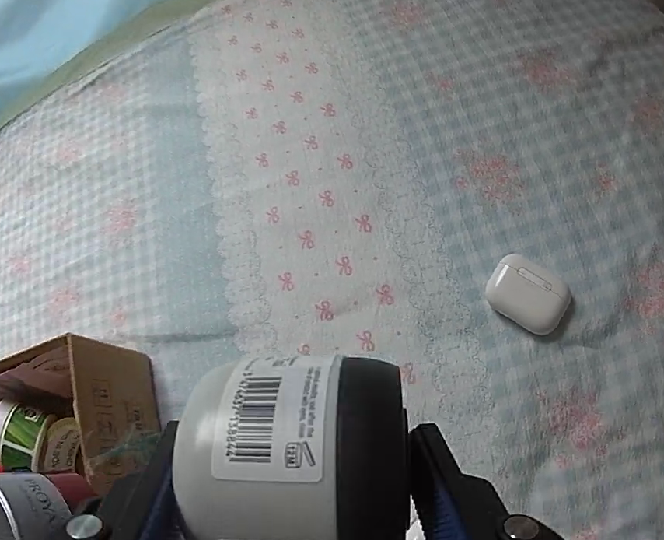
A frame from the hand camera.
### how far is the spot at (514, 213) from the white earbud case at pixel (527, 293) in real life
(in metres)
0.069 m

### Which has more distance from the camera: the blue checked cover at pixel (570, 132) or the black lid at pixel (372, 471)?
the blue checked cover

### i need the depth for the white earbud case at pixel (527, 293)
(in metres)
0.303 m

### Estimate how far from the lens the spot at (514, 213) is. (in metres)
0.340 m

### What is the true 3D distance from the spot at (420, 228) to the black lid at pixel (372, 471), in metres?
0.295 m

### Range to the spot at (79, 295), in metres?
0.444 m

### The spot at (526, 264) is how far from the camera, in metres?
0.311 m

